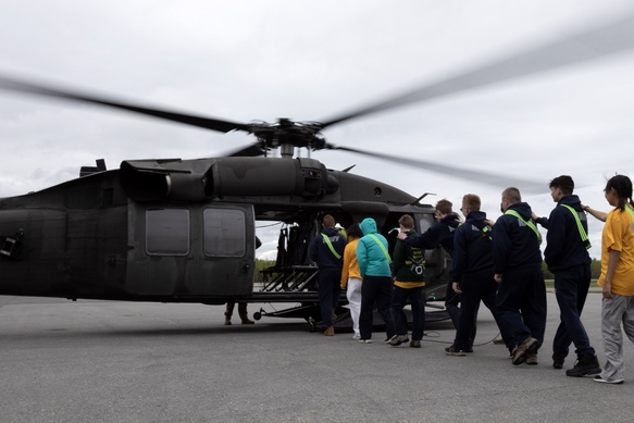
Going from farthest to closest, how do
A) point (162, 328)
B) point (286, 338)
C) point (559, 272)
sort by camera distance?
point (162, 328), point (286, 338), point (559, 272)

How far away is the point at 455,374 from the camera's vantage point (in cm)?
604

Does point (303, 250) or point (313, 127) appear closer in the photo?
point (313, 127)

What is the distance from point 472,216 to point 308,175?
409 centimetres

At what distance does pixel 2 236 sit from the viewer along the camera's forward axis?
10340mm

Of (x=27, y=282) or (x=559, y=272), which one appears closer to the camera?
(x=559, y=272)

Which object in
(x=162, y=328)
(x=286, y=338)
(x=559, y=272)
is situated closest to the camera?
(x=559, y=272)

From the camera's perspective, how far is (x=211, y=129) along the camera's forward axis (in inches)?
400

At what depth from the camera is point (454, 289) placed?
8108 mm

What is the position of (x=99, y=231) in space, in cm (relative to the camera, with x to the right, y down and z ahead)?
(-334, 32, 1061)

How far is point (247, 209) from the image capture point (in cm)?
1114

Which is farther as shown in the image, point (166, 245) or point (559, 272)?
point (166, 245)

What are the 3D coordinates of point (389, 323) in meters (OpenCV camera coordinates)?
(0.99, 1.53, 9.13)

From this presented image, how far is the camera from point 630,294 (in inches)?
222

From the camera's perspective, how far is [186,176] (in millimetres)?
10890

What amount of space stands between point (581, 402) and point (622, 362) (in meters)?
1.00

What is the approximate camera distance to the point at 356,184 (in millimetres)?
11945

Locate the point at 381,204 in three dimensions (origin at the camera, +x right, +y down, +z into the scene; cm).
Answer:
(114, -10, 1202)

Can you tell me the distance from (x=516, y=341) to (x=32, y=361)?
198 inches

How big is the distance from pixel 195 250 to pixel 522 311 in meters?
5.46

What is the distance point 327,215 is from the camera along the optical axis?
10.9 meters

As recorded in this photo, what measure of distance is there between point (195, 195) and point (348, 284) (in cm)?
288

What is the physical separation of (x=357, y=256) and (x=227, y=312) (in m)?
4.15
